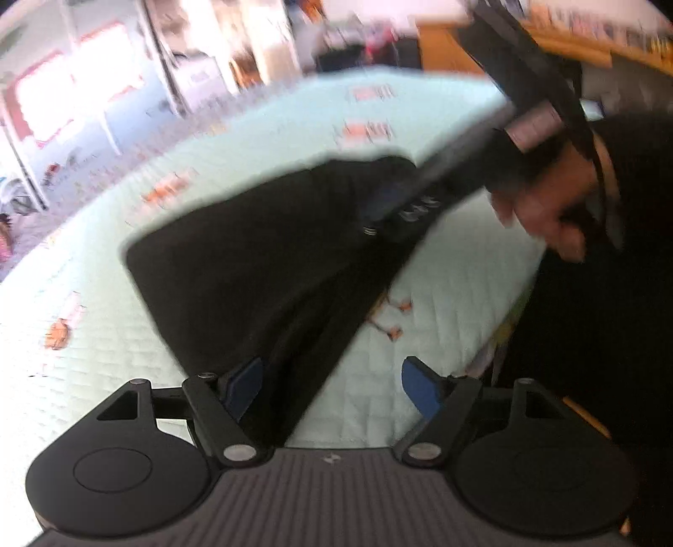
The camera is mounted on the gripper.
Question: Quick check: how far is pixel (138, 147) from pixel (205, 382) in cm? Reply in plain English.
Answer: Just about 141.4 centimetres.

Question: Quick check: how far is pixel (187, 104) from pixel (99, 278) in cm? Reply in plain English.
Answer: Just about 222.9 centimetres.

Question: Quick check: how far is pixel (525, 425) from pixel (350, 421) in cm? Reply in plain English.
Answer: Just about 11.8 centimetres.

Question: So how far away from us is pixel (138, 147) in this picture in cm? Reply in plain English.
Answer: 108.2 centimetres.

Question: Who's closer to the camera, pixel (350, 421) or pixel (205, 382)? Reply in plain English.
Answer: It looks like pixel (205, 382) is nearer.

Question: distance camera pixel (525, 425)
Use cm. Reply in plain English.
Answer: That's 6.1 centimetres.

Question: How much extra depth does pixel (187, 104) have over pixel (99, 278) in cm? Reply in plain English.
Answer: by 157.3 centimetres

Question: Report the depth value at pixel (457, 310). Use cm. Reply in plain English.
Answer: Around 19.9 centimetres.

